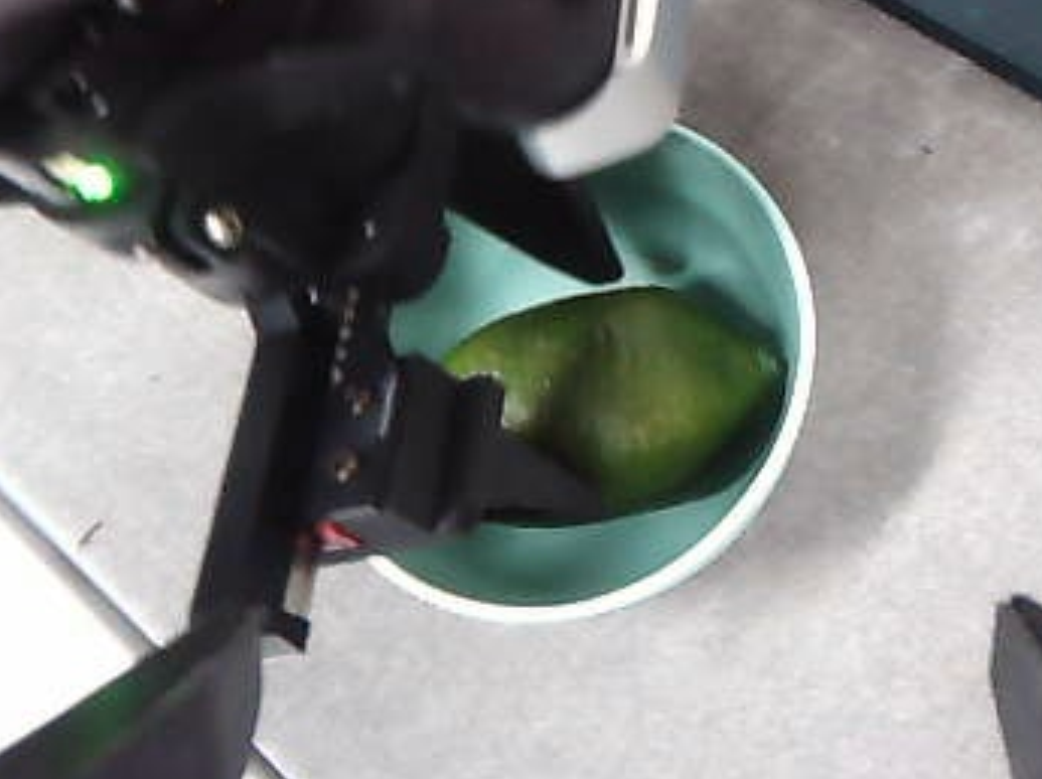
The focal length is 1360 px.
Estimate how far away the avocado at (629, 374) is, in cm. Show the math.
Physical span: about 5.2 cm
Edge pixels: (554, 302), (717, 459)
Span in pixels = sqrt((717 - 554)^2 + (459 - 302)^2) = 226 px
Distance from the camera = focal length * physical span / span in pixels = 1360 * 5.2 / 226 = 31.3 cm
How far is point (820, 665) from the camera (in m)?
0.317
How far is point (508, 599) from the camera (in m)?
0.289
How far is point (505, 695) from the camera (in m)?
0.333
